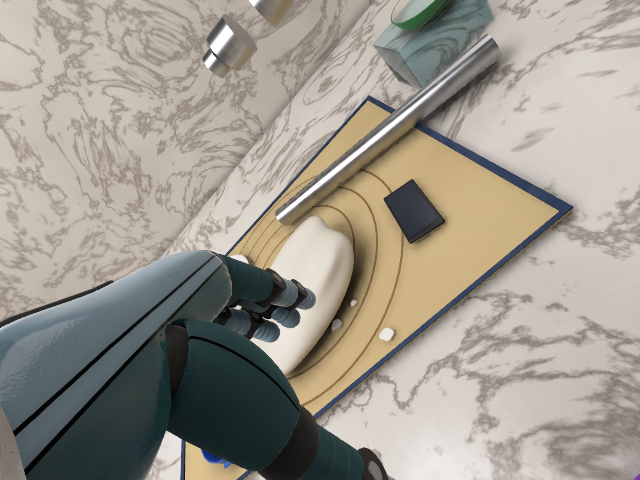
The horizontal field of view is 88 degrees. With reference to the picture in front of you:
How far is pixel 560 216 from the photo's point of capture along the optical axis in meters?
0.467

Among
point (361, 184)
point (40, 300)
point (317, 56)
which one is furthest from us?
point (40, 300)

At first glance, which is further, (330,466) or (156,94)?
(156,94)

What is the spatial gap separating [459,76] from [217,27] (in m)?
0.488

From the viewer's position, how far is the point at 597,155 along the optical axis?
48.3 centimetres

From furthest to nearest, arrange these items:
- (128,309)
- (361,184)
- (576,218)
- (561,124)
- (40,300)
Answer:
(40,300) > (361,184) > (561,124) > (576,218) > (128,309)

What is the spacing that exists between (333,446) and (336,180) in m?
0.790

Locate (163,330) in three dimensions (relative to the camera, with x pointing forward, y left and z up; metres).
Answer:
(0.072, 0.034, -0.020)

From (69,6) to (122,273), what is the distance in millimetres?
1161

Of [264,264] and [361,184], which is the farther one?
[264,264]

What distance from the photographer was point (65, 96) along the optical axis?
124.8 centimetres

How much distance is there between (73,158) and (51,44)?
415mm

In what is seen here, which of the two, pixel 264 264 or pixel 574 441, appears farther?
pixel 264 264

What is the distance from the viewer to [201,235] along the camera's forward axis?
4.829 feet

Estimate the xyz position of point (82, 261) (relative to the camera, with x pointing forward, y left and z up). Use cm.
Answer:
(163.5, 117.2, -10.6)

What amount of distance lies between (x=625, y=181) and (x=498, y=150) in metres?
0.201

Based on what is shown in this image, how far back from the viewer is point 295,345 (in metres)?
0.630

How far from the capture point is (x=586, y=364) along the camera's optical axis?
0.384 m

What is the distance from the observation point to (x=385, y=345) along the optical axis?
565mm

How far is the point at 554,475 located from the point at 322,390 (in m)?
0.356

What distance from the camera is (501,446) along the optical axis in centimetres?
40.2

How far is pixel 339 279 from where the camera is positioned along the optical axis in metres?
0.633

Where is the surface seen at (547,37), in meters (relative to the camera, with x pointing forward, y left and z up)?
(0.650, -0.446, 0.397)
